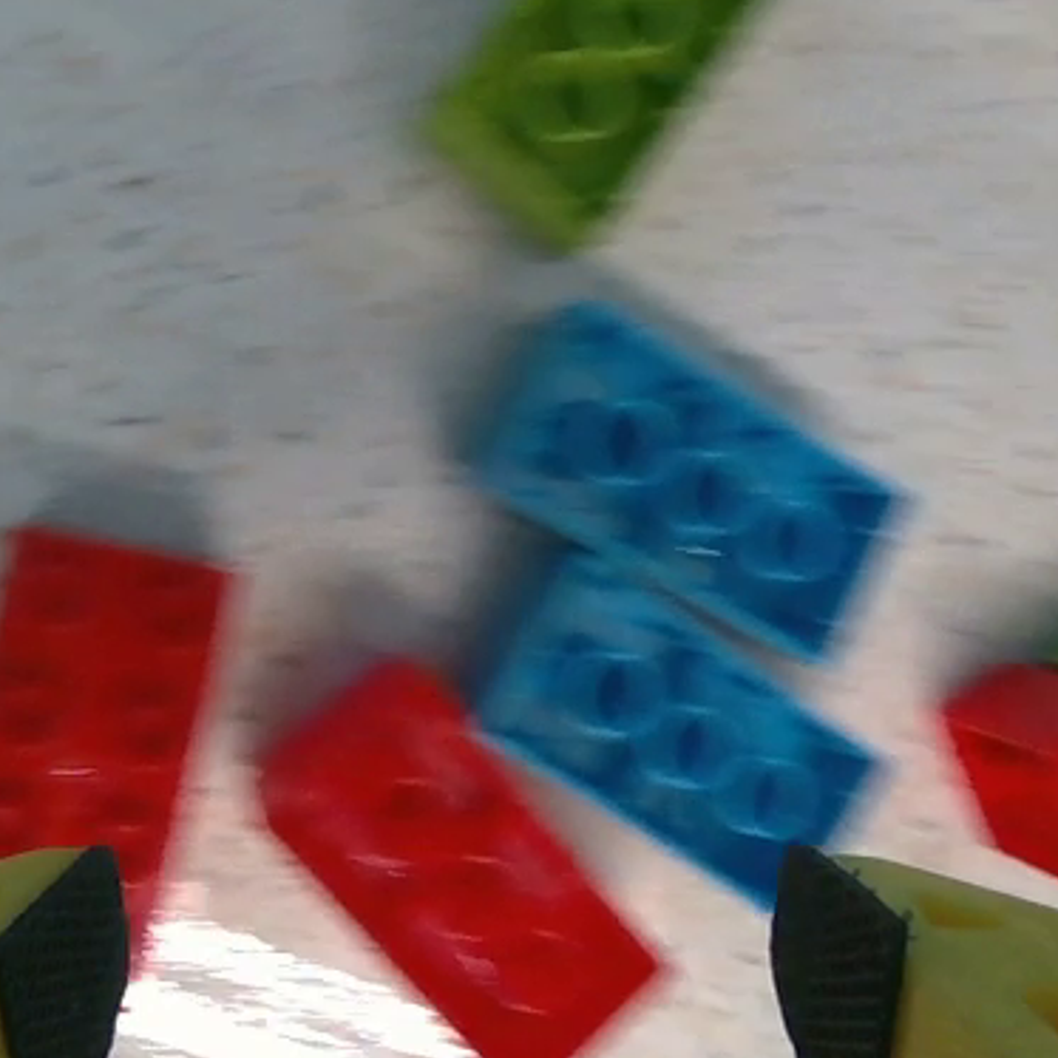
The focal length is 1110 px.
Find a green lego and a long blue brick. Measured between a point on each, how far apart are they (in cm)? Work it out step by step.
Green lego: at (565, 95), depth: about 15.9 cm
Long blue brick: at (611, 690), depth: about 16.7 cm
Offset across the image: about 8.8 cm
Depth offset = 16.7 - 15.9 = 0.8 cm
Total distance = sqrt(offset across the image^2 + depth offset^2) = sqrt(8.8^2 + 0.8^2) = 8.8 cm
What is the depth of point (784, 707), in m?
0.173
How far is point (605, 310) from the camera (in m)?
0.161
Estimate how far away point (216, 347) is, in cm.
16.8
